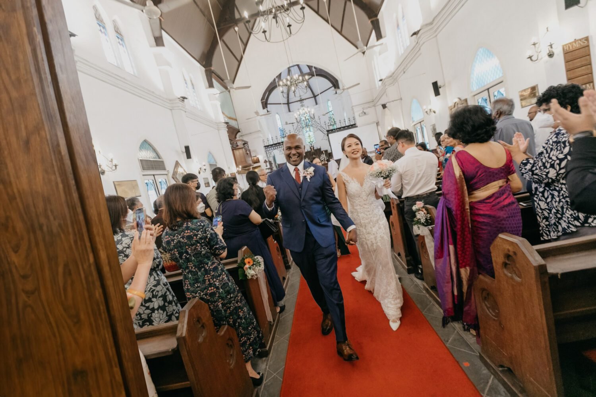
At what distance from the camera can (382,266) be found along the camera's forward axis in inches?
113

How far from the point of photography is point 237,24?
521 inches

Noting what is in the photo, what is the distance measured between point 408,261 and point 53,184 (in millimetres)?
3789

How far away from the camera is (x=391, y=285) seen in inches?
111

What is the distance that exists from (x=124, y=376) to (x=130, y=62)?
1075 centimetres

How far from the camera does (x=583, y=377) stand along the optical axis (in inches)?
64.7

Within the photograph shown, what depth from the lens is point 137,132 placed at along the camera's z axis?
8.29m

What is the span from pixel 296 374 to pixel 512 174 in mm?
2371

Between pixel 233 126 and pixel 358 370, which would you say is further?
pixel 233 126

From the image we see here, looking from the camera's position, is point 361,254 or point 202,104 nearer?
point 361,254

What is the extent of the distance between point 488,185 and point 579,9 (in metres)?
4.89

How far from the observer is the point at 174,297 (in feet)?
7.73

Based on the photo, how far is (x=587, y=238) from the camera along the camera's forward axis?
1.50 metres

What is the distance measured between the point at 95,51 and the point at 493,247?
9.31 m

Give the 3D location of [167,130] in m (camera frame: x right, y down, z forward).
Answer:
(-4.94, -2.59, 10.34)

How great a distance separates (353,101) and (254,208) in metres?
16.8

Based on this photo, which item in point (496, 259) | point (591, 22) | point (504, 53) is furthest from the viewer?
point (504, 53)

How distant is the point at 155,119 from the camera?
31.4ft

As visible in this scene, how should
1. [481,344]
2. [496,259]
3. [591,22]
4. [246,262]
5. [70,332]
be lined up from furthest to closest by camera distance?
[591,22] → [246,262] → [481,344] → [496,259] → [70,332]

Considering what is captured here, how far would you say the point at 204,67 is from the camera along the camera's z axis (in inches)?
597

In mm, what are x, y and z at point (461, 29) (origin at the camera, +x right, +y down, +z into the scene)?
(4472, -4624, 7484)

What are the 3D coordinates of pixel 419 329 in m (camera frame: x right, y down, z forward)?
(1.16, 1.25, 2.60)
